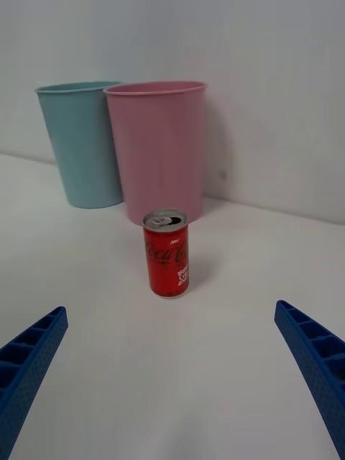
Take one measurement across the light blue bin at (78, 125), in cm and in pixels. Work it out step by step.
True size: about 26.4 cm
Opposite edges: (76, 82), (84, 208)
Apparent size = sqrt((84 - 76)^2 + (208 - 82)^2) = 126 px
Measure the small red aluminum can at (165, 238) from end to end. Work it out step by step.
True size: about 11.0 cm
Opposite edges: (164, 208), (168, 296)
Apparent size = sqrt((168 - 164)^2 + (296 - 208)^2) = 88 px
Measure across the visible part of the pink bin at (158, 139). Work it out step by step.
True size: about 14.0 cm
Opposite edges: (117, 154), (202, 150)
Apparent size = sqrt((202 - 117)^2 + (154 - 150)^2) = 85 px
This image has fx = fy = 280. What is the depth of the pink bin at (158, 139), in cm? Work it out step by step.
Depth = focal length * true size / apparent size = 280 * 14.0 / 85 = 46.1 cm
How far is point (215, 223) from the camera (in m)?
0.509
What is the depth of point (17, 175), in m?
0.777
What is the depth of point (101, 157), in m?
0.528
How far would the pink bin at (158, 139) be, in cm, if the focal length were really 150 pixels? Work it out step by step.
Depth = focal length * true size / apparent size = 150 * 14.0 / 85 = 24.7 cm
